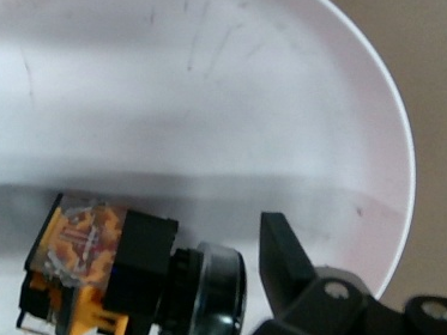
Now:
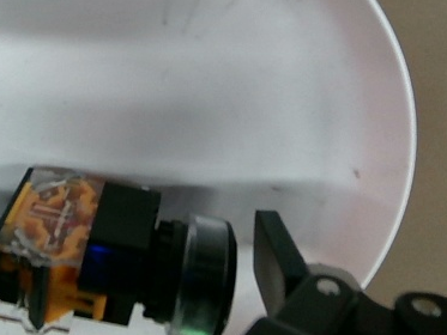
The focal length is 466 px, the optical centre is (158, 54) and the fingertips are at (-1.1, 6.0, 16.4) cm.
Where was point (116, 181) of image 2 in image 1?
[138, 206]
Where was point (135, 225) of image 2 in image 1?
[155, 252]
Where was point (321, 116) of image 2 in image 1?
[327, 137]
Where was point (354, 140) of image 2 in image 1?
[357, 155]
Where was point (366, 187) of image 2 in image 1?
[371, 193]
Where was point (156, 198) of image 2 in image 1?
[173, 225]
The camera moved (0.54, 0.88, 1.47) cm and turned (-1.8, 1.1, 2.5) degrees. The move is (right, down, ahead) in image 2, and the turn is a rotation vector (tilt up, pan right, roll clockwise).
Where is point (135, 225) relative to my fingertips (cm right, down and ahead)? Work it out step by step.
Same point in image 1: (155, 252)
Lens distortion: small
With the camera's turn undone = (155, 252) rotated by (1.8, -1.1, -2.5) degrees = (154, 235)
Disparity in x = 154 − 135 = 19 px
Pixels from centre = 154 − 158 = -4 px
Depth = (focal length × move right − pixels from centre × move ahead) / disparity = (466 × 0.54 − (-4) × 1.47) / 19 = (251.64 − (-5.88)) / 19 = 257.52 / 19 = 13.6 cm
Right of the camera = (x − centre x) × depth / focal length = (135 − 158) × 13.6 / 466 = -0.7 cm
Down from the camera = (y − centre y) × depth / focal length = (225 − 54) × 13.6 / 466 = 5.0 cm
Offset = (right, down, depth) − fingertips = (-0.7, 5.0, 13.6) − (-1.1, 6.0, 16.4) = (0.4, -1.0, -2.8) cm
Between the fingers? maybe
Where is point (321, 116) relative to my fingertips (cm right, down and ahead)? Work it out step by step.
Same point in image 1: (327, 137)
Lens distortion: small
With the camera's turn undone = (327, 137) rotated by (1.8, -1.1, -2.5) degrees = (319, 114)
Disparity in x = 319 − 321 = -2 px, too small to triangulate
Depth ≈ 14.9 cm
Right of the camera = (x − centre x) × depth / focal length = (321 − 158) × 14.9 / 466 = 5.2 cm
Down from the camera = (y − centre y) × depth / focal length = (116 − 54) × 14.9 / 466 = 2.0 cm
Offset = (right, down, depth) − fingertips = (5.2, 2.0, 14.9) − (-1.1, 6.0, 16.4) = (6.3, -4.0, -1.5) cm
Between the fingers? no
